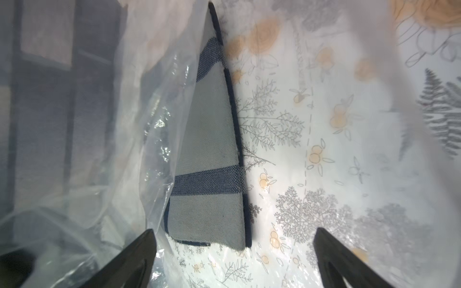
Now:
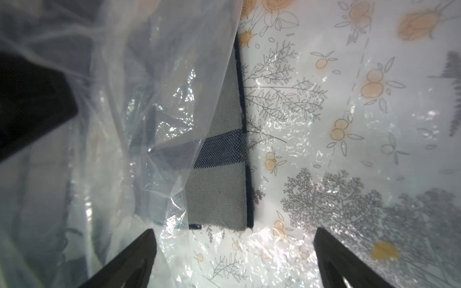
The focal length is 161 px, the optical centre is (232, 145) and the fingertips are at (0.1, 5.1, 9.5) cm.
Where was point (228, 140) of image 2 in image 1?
[228, 173]
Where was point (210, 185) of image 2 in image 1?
[215, 209]
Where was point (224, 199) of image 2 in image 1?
[227, 222]
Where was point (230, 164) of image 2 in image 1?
[230, 194]
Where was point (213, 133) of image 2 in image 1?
[215, 165]
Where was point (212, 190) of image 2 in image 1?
[217, 214]
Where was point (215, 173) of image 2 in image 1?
[219, 200]
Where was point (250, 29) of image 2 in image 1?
[240, 68]
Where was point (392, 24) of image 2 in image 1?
[349, 67]
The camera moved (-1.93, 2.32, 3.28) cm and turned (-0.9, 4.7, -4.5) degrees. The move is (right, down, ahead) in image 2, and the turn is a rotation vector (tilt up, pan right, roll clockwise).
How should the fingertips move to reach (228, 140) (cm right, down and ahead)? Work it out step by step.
Same point in image 1: (228, 173)
Lens distortion: small, but non-square pixels can throw off triangulation
Estimated depth ≈ 17.6 cm
Right of the camera = (x − centre x) × depth ÷ focal length = (228 − 232) × 17.6 ÷ 161 = -0.4 cm
Down from the camera = (y − centre y) × depth ÷ focal length = (140 − 145) × 17.6 ÷ 161 = -0.5 cm
Offset = (right, down, depth) − fingertips = (-0.4, -0.5, 17.6) − (0.1, 5.1, 9.5) = (-0.5, -5.6, 8.1) cm
Between the fingers? no
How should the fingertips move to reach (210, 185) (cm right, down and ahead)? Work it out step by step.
Same point in image 1: (215, 209)
Lens distortion: small, but non-square pixels can throw off triangulation
Estimated depth ≈ 18.5 cm
Right of the camera ≈ -2.5 cm
Down from the camera ≈ 4.3 cm
Offset = (right, down, depth) − fingertips = (-2.5, 4.3, 18.5) − (0.1, 5.1, 9.5) = (-2.6, -0.8, 9.0) cm
Between the fingers? no
